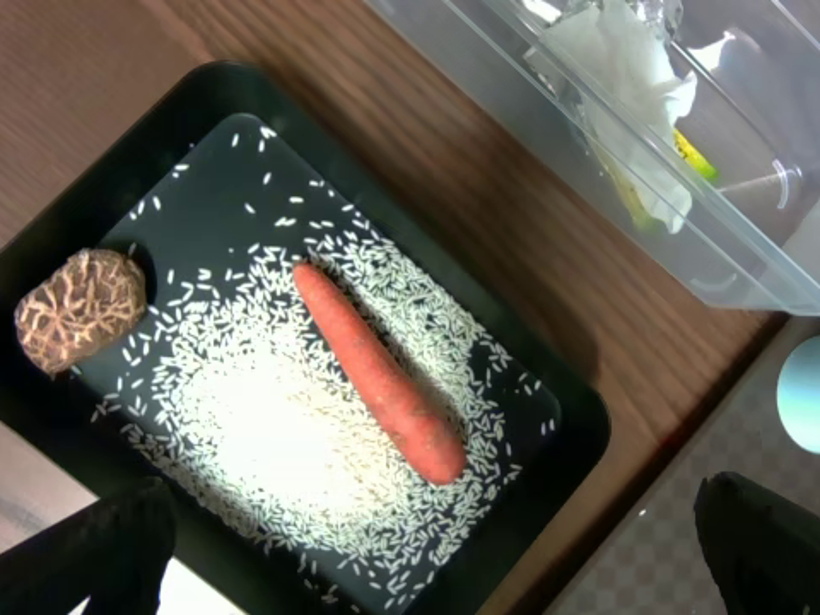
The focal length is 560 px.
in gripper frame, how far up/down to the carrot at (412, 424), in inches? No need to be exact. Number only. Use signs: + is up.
-4
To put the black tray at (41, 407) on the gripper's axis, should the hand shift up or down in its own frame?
down
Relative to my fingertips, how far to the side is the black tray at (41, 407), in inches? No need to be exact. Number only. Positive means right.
-7
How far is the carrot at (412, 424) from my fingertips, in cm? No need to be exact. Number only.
18
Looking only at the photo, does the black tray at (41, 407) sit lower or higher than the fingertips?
Higher.
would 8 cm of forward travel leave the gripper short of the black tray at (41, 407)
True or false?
True.
